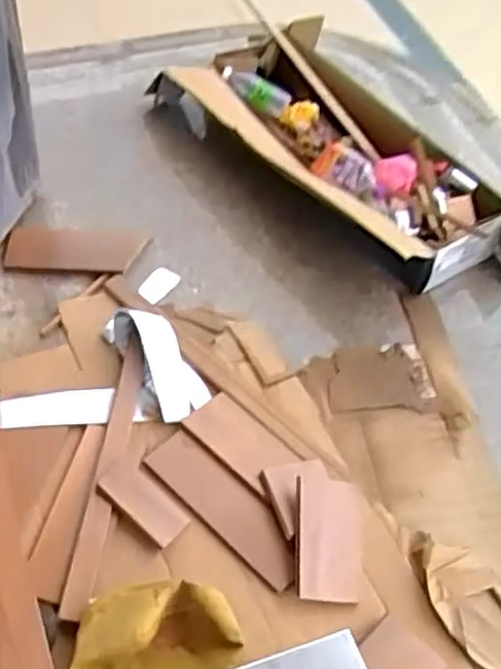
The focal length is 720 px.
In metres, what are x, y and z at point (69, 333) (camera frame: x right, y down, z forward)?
(-0.412, 0.000, 1.609)

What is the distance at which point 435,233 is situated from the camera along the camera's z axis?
5.750 ft

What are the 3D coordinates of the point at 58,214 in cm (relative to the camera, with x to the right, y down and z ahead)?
(-50.1, -30.5, 187.5)

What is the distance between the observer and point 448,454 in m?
1.525

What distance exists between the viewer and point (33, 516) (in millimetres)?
1312

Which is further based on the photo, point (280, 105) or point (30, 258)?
point (280, 105)

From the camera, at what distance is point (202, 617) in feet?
3.785

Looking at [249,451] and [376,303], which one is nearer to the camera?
[249,451]

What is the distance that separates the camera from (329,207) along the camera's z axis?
177.7 cm

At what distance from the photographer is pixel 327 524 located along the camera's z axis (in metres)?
1.355

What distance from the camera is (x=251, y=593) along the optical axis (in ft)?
4.226

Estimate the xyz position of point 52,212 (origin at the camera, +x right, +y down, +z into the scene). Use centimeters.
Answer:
(-51.5, -31.1, 187.5)

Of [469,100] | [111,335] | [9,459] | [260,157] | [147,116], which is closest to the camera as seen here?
[9,459]

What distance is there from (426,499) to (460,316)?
46.0 centimetres

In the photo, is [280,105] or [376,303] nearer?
[376,303]

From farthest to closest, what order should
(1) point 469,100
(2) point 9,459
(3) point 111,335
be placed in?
(1) point 469,100, (3) point 111,335, (2) point 9,459

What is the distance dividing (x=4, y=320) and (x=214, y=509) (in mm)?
652

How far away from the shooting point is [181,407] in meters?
1.509

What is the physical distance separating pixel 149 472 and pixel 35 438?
0.820ft

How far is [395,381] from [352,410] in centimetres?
11.5

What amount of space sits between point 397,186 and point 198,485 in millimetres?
872

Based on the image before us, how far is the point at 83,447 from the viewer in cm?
144.0

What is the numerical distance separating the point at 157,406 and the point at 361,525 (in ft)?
1.589
